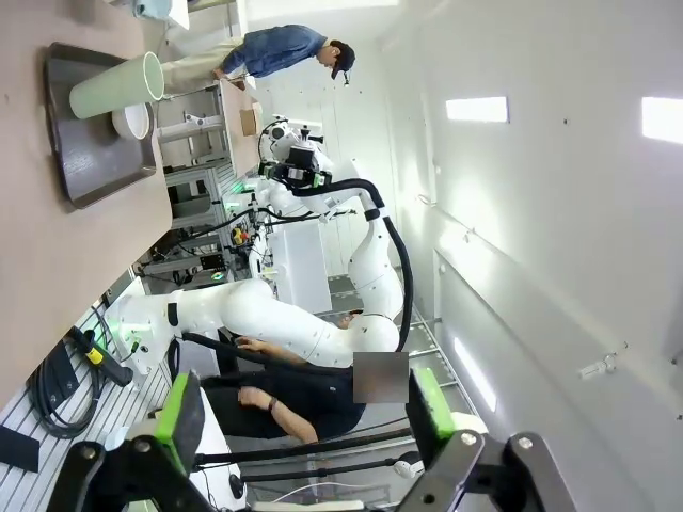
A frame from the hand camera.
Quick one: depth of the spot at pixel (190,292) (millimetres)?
Approximately 921 millimetres
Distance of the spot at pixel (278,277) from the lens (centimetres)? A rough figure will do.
Approximately 277 centimetres
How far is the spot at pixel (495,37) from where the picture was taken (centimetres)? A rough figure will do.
Approximately 241 centimetres
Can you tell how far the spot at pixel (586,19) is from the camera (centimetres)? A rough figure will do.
Approximately 146 centimetres
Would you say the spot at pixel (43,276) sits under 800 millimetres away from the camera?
Yes
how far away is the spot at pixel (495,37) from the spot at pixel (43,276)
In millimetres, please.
Approximately 3093 millimetres
